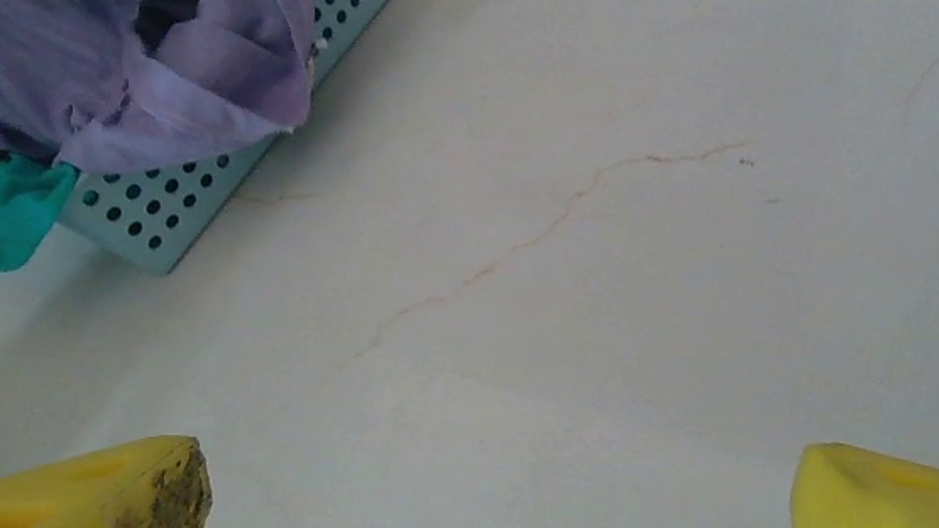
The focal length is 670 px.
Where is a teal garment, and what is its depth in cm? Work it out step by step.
Location: (10, 198)
Edges: (15, 154), (15, 269)
Apparent size = 269 - 154 = 115 px
True size ~ 5.5 cm
Depth = focal length * true size / apparent size = 670 * 5.5 / 115 = 32.0 cm
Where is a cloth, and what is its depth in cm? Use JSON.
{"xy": [134, 12], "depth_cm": 33.2}
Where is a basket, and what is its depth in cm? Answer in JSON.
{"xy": [149, 215], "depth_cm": 35.6}
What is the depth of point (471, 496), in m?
0.267
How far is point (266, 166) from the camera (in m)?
0.408
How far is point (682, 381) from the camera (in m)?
0.264
